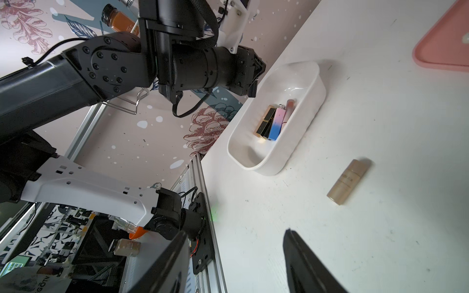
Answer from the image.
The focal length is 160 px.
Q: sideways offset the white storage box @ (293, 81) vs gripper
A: 0.143 metres to the right
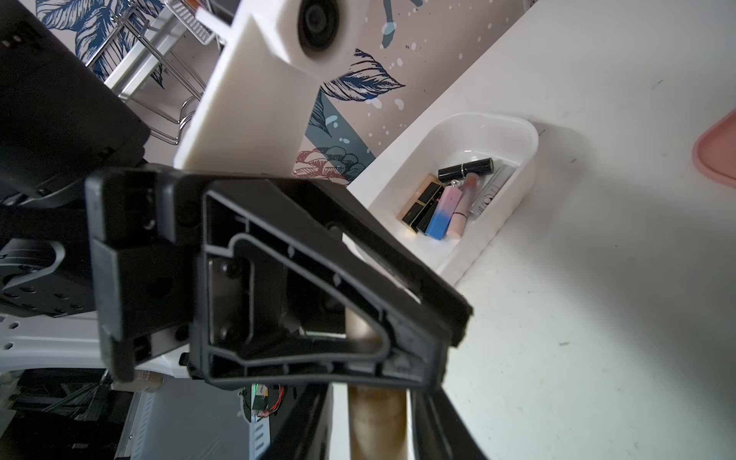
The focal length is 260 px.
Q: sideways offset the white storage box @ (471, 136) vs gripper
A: 0.147 metres to the right
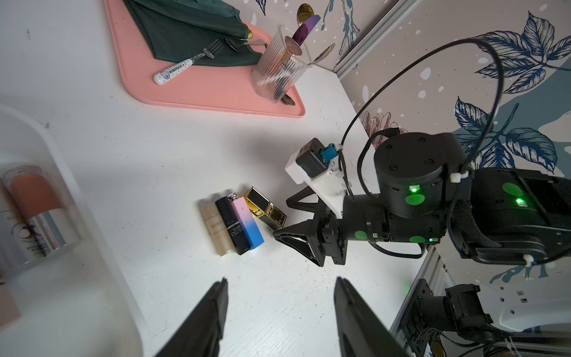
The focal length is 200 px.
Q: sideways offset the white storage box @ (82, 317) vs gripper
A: 0.166 metres to the left
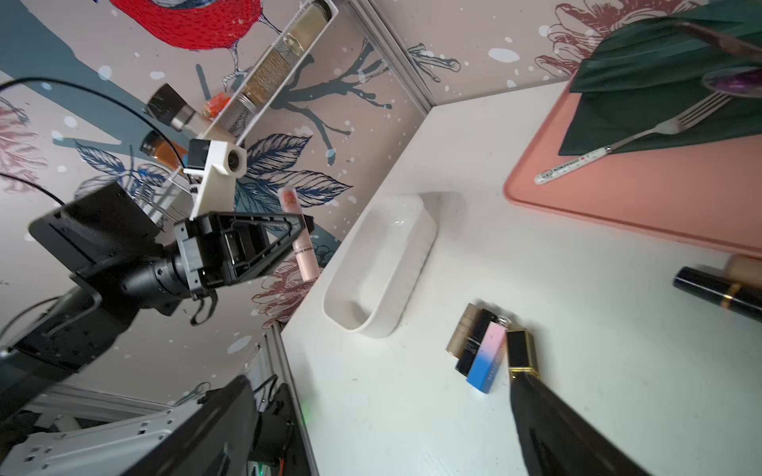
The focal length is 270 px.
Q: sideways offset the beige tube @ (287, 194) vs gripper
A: 0.100 metres to the left
